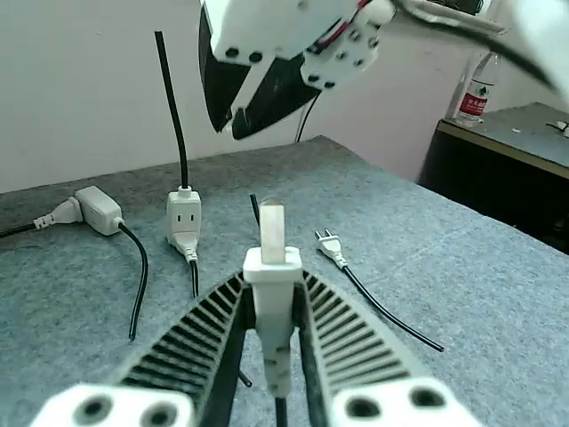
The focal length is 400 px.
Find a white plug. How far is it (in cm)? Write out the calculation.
Location: (184, 202)
Edges: (184, 189), (184, 254)
Size in the image = 254 - 189 = 65 px
Physical size ≈ 5.9 cm
Depth = focal length · physical size / size in the image = 400 · 5.9 / 65 = 36.3 cm
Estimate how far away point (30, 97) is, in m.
0.383
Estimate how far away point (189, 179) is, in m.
0.508
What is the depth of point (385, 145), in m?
0.950
